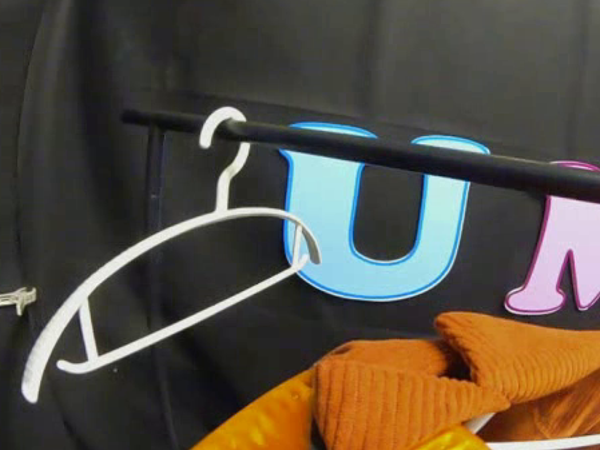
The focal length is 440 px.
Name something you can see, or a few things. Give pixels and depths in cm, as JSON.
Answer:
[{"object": "dark rail", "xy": [529, 178], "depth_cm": 20.0}]

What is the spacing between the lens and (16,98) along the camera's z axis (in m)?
0.669

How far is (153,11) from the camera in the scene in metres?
0.631

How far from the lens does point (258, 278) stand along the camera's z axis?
27.87 inches

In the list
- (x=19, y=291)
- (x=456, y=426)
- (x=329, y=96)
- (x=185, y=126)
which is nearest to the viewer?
(x=456, y=426)

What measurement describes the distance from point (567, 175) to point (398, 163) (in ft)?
0.324

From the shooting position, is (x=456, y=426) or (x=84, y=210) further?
(x=84, y=210)

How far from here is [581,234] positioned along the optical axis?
22.59 inches

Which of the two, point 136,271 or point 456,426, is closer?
point 456,426

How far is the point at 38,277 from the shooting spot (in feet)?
2.572

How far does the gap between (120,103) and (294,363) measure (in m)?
0.614

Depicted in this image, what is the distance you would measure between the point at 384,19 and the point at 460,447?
64.3 cm

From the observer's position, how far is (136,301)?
783mm

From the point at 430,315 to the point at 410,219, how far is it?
19.3 cm

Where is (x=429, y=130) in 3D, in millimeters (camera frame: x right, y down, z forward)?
(195, -161, 609)

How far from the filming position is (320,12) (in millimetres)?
584

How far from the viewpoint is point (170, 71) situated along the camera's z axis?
0.659m

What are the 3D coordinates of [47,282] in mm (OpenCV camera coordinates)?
(-554, 158, 814)
